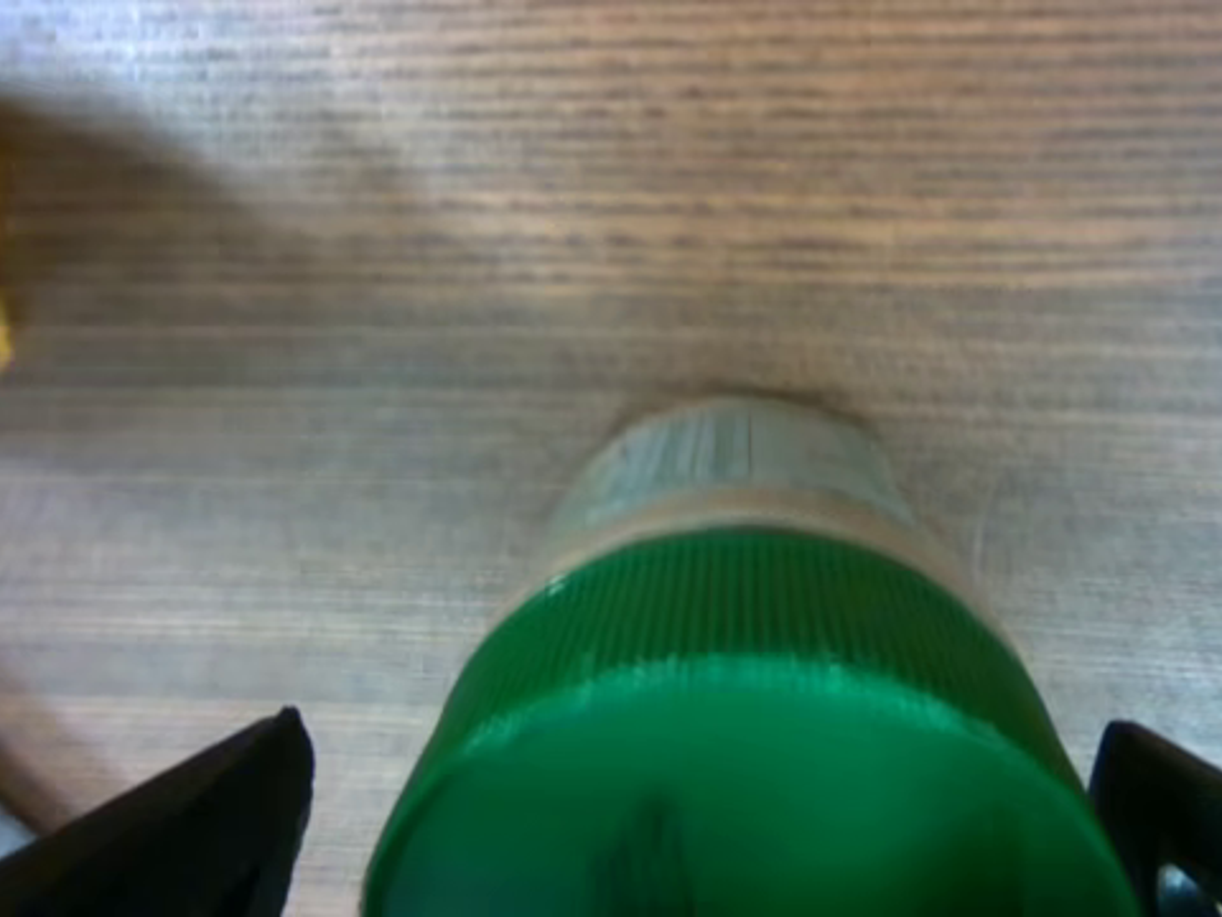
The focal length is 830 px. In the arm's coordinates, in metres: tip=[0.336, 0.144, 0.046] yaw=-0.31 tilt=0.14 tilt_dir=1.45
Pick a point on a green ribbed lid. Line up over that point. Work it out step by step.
Green ribbed lid: pixel (734, 739)
Going straight down, the gripper lands at: (709, 563)
Offset right in the picture ~ 0.004 m
Offset up in the picture ~ 0.023 m (measured in the arm's xy plane; from this camera angle, the point appears below the landing spot)
Picture right, in the arm's axes = (cos(yaw), sin(yaw)) = (cos(-0.31), sin(-0.31)) = (0.952, -0.305)
Picture up, in the arm's axes = (-sin(yaw), cos(yaw)) = (0.305, 0.952)
Move = offset right * picture right + offset up * picture up = 0.004 * (0.952, -0.305) + 0.023 * (0.305, 0.952) = (0.011, 0.021) m
New position = tip + move = (0.336, 0.144) + (0.011, 0.021) = (0.347, 0.165) m
Length of the move = sqrt(0.011**2 + 0.021**2) = 0.024 m
Already lined up (within 0.02 m)? 0.024 >= 0.02, so no
